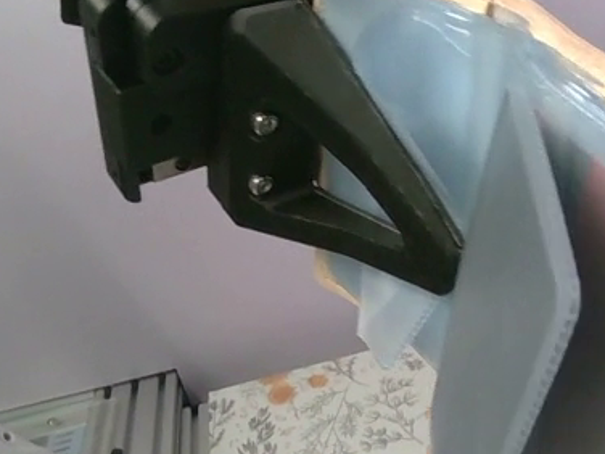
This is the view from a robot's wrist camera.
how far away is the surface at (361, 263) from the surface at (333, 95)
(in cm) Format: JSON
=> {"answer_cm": 5.0}
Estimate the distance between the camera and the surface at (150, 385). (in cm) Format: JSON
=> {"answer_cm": 75.7}
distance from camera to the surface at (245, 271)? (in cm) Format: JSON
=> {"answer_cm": 72.6}
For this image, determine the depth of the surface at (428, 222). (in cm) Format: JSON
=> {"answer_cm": 15.5}
